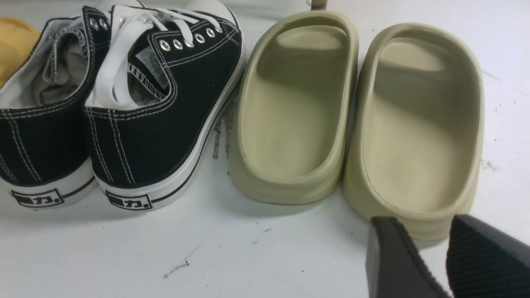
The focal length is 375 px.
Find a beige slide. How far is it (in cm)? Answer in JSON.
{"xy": [419, 123], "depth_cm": 35.5}
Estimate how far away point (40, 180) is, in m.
0.30
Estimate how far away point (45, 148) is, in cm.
28.8
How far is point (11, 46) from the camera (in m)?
0.38
